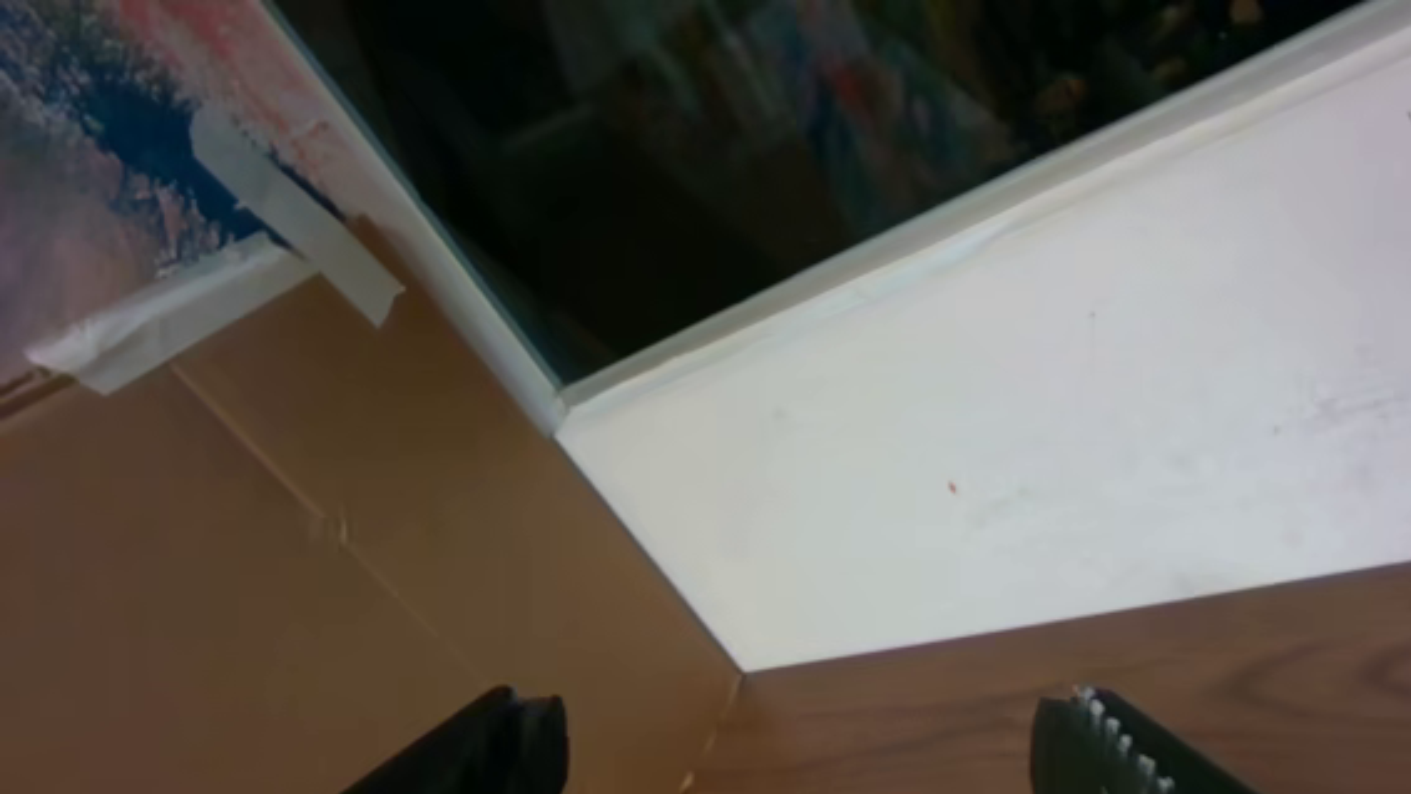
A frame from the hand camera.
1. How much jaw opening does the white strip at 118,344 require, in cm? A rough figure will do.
~5 cm.
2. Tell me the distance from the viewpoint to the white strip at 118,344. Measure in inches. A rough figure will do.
~21 in.
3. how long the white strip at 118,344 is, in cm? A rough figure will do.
~18 cm.
